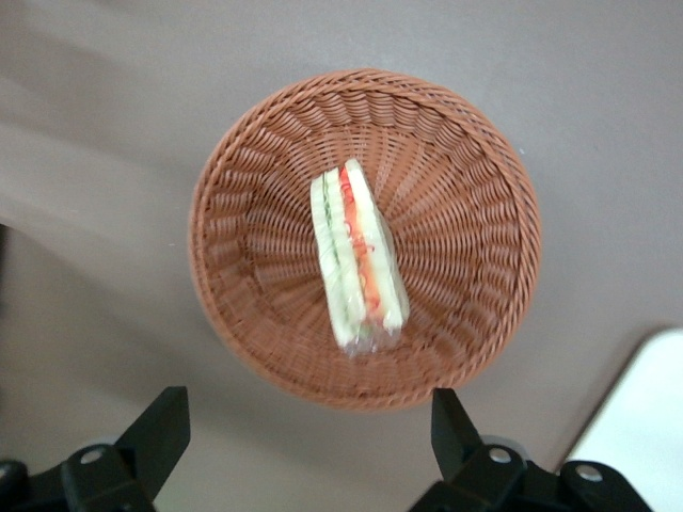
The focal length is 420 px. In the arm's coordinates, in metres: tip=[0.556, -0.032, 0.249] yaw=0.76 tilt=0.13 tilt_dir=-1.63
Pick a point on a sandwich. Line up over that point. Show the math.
Sandwich: at (356, 257)
Going straight down, the gripper lands at: (344, 290)
Offset right in the picture ≈ 0.009 m
Offset up in the picture ≈ 0.019 m
Picture right, in the arm's axes = (cos(yaw), sin(yaw)) = (cos(0.76), sin(0.76)) = (0.725, 0.689)
Picture up, in the arm's axes = (-sin(yaw), cos(yaw)) = (-0.689, 0.725)
Move = offset right × picture right + offset up × picture up = 0.009 × (0.725, 0.689) + 0.019 × (-0.689, 0.725) = (-0.007, 0.020) m
Goal = tip + move = (0.556, -0.032) + (-0.007, 0.020) = (0.549, -0.012) m
Length of the move = √((-0.007)² + 0.020²) = 0.021 m
Already lined up (within 0.02 m)? 0.021 ≥ 0.02, so no
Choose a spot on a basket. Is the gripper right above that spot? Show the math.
Basket: at (470, 321)
Going straight down, the gripper lands at: (344, 290)
Offset right in the picture ≈ 0.108 m
Offset up in the picture ≈ -0.058 m
Picture right, in the arm's axes = (cos(yaw), sin(yaw)) = (cos(0.76), sin(0.76)) = (0.725, 0.689)
Picture up, in the arm's axes = (-sin(yaw), cos(yaw)) = (-0.689, 0.725)
Move = offset right × picture right + offset up × picture up = 0.108 × (0.725, 0.689) + (-0.058) × (-0.689, 0.725) = (0.118, 0.032) m
Goal = tip + move = (0.556, -0.032) + (0.118, 0.032) = (0.674, 0.000) m
Length of the move = √(0.118² + 0.032²) = 0.122 m
Lined up (within 0.02 m)? 0.122 ≥ 0.02, so no
